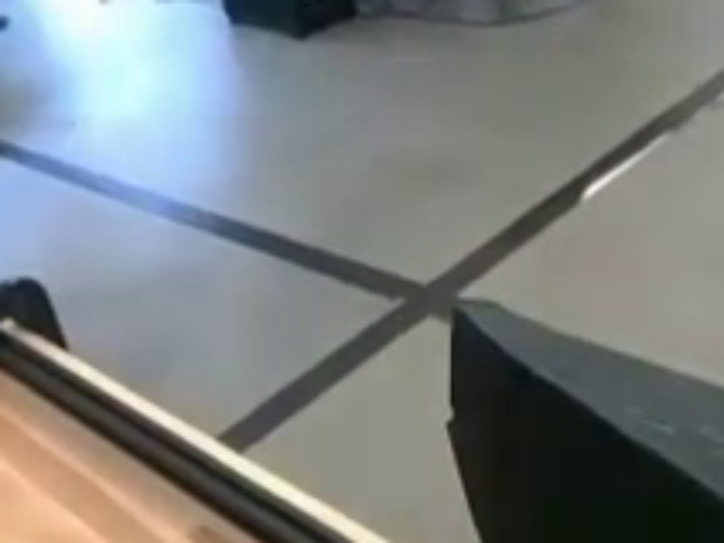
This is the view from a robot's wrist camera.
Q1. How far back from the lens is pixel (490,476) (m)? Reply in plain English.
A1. It's roughly 0.108 metres from the lens.

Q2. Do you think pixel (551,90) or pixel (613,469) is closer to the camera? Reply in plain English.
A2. Going with pixel (613,469).

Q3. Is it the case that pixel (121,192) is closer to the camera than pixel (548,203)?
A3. No.

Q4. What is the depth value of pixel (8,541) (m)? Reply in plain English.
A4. Around 0.644 metres.

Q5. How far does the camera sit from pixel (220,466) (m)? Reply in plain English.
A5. I'd estimate 0.655 metres.

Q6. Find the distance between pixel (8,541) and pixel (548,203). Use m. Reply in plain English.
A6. Best guess: 2.067 metres.

